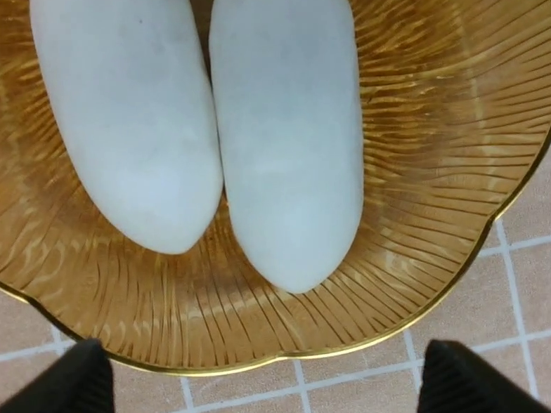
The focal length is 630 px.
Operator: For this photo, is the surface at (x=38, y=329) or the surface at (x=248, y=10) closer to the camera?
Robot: the surface at (x=248, y=10)
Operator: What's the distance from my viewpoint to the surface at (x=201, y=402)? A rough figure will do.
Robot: approximately 0.26 m
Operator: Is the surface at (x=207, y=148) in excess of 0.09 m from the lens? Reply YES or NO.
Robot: YES
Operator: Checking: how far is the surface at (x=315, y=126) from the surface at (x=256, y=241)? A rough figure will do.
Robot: approximately 0.05 m
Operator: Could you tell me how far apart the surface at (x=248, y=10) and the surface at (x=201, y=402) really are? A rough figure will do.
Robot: approximately 0.16 m
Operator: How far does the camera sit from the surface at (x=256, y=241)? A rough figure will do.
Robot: approximately 0.22 m
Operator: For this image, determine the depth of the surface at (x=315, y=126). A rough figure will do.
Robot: approximately 0.21 m
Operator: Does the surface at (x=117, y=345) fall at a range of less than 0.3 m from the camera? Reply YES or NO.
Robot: YES
